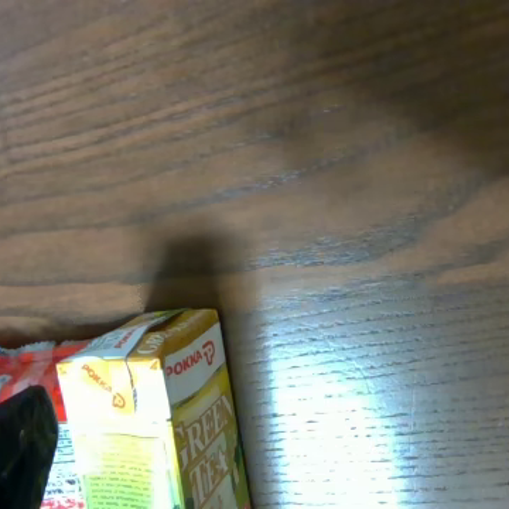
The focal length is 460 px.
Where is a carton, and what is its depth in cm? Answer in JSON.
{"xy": [144, 383], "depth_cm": 14.2}
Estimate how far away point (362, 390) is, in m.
0.18
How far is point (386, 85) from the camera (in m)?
0.16
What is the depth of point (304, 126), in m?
0.17
